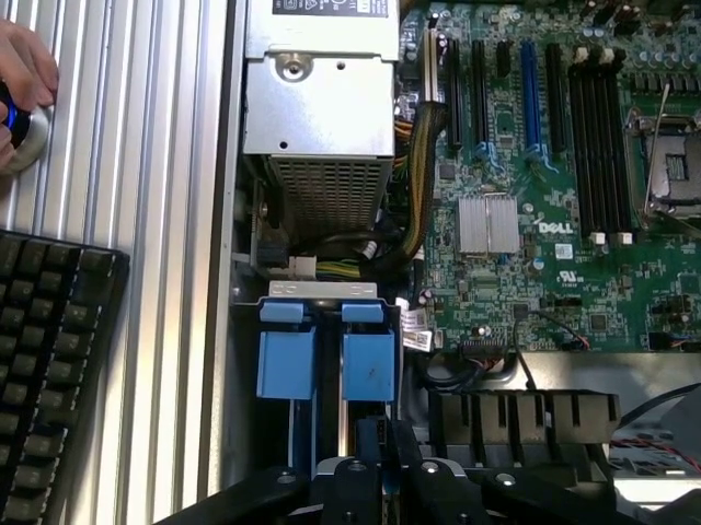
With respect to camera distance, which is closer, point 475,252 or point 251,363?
point 251,363

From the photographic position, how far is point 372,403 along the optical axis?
0.584 feet

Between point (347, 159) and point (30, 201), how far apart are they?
30.2 cm

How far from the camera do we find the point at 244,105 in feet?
0.589

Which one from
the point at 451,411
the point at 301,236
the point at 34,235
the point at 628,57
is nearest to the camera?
the point at 451,411

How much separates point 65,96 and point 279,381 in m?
0.338

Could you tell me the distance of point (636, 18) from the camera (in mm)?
350

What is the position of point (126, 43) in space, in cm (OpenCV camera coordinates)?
(-19.2, -19.3, 36.6)

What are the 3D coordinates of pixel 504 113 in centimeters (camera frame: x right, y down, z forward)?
(12.2, -12.2, 33.8)

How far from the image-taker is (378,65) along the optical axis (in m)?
0.183

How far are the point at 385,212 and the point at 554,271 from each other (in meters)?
0.135

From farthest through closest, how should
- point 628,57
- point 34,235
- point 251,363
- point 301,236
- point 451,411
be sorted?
point 628,57 → point 34,235 → point 301,236 → point 451,411 → point 251,363

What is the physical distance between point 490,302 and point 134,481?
292mm

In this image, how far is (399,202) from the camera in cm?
31.6

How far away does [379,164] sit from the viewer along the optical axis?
18.2 cm

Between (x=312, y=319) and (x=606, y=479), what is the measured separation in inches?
6.97

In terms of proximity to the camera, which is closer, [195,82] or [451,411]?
[451,411]

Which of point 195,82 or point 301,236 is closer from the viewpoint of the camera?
point 301,236

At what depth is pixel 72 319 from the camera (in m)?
0.294

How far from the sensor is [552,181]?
0.330 meters

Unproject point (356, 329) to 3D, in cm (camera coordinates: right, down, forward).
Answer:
(0.3, 2.6, 17.9)

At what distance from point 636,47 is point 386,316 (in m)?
0.346

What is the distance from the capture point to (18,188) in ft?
1.120
